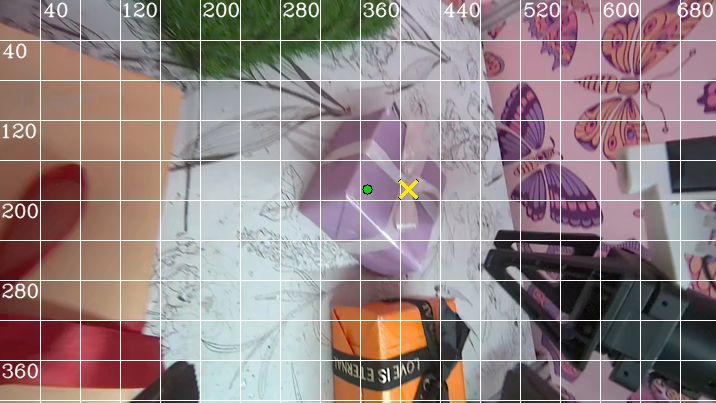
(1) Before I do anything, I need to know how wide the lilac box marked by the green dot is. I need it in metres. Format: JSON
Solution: {"estimate_m": 0.158}
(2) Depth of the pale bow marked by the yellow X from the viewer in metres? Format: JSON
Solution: {"estimate_m": 0.371}
